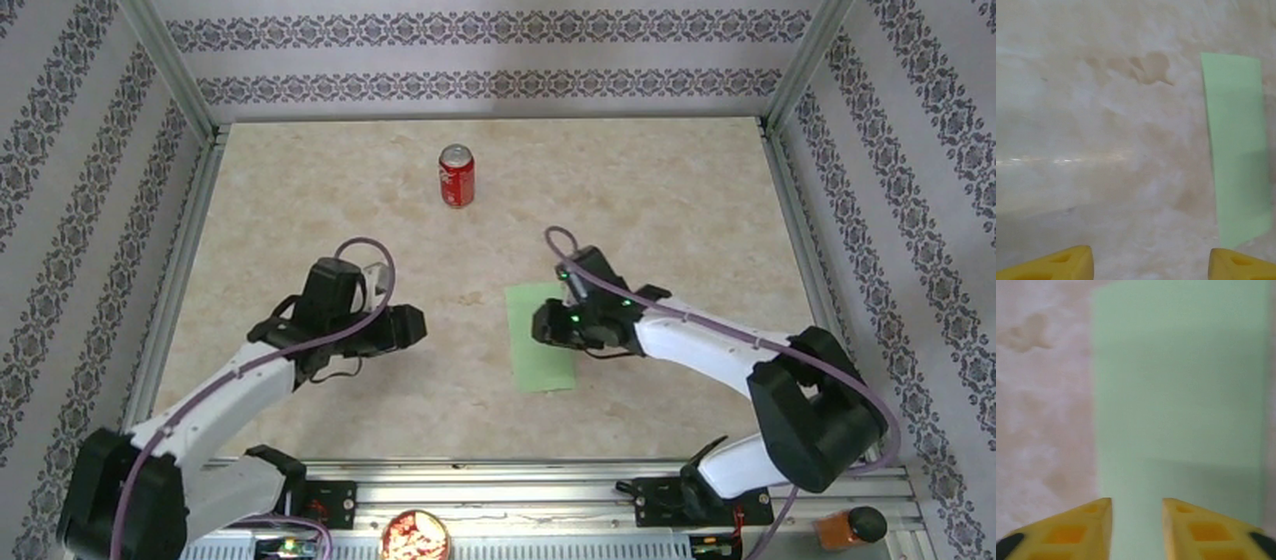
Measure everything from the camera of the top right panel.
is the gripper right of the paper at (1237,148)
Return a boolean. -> False
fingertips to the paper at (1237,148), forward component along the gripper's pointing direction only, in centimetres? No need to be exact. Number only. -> 19
